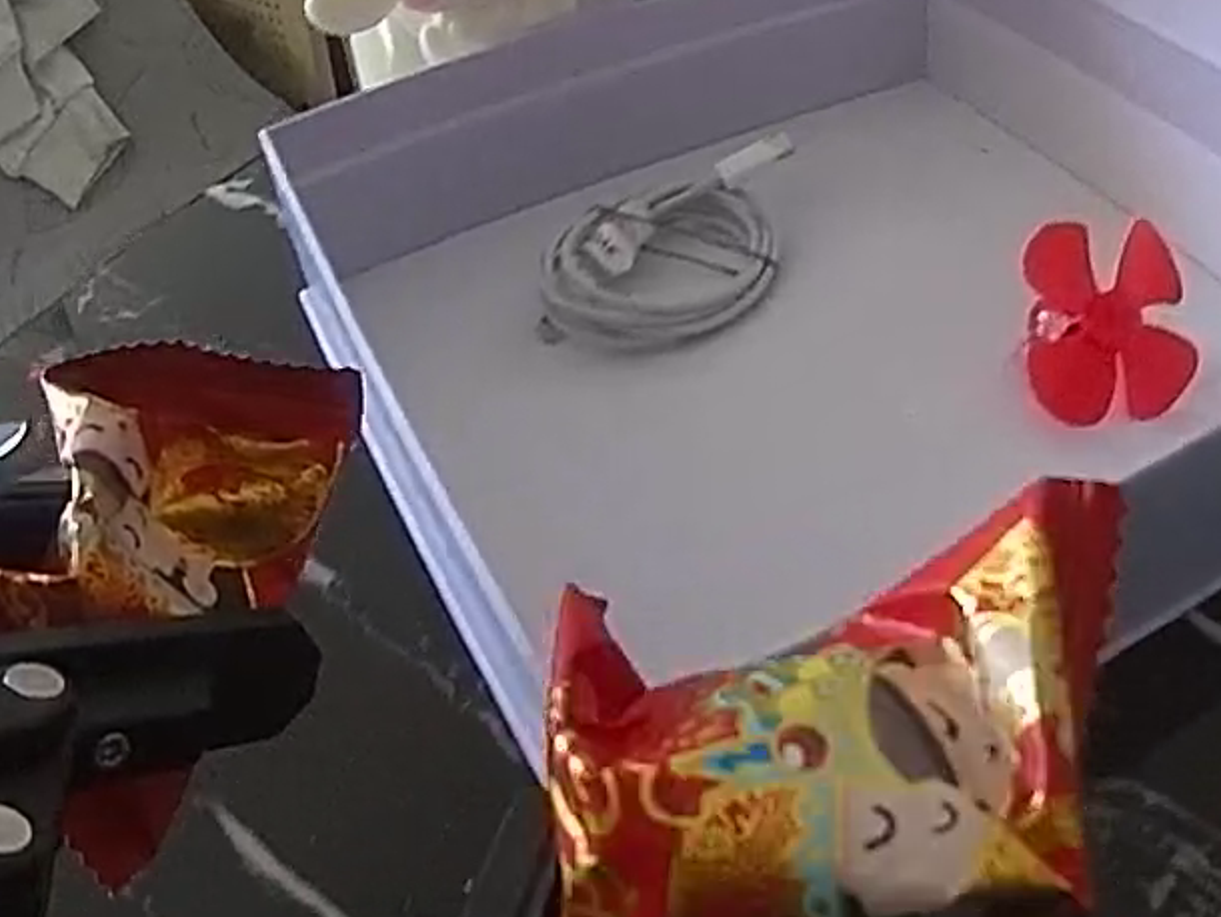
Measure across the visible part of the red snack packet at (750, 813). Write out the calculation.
True size ≈ 4.3 cm
Edge pixels: (557, 844), (1081, 762)
Size in pixels = √((1081 − 557)² + (844 − 762)²) = 530 px
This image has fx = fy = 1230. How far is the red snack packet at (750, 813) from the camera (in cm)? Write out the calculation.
Distance from the camera = focal length × true size / size in pixels = 1230 × 4.3 / 530 = 10.0 cm
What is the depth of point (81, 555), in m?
0.141
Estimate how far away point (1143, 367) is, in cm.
28.3
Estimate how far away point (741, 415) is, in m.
0.295
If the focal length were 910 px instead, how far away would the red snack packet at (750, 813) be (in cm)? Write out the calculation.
Distance from the camera = focal length × true size / size in pixels = 910 × 4.3 / 530 = 7.4 cm
